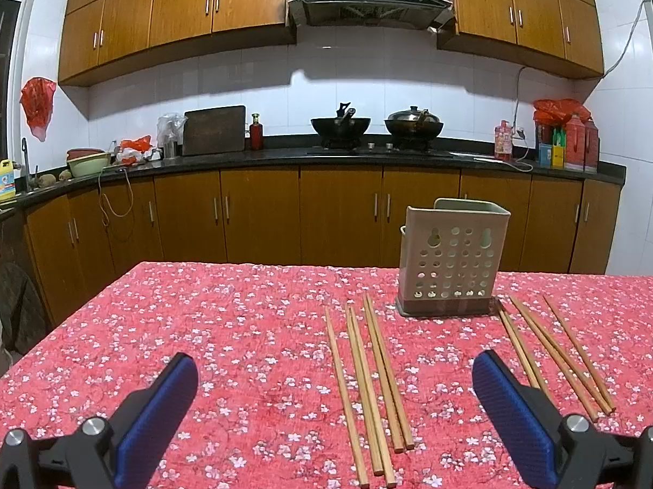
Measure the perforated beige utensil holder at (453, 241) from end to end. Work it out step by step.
Physical span ~ 15.8 cm
Edges: (450, 316), (457, 199)
Span in the image = sqrt((457 - 450)**2 + (316 - 199)**2) = 117 px
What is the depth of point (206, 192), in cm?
149.8
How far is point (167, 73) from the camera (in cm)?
176.5
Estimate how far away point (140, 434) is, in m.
0.065
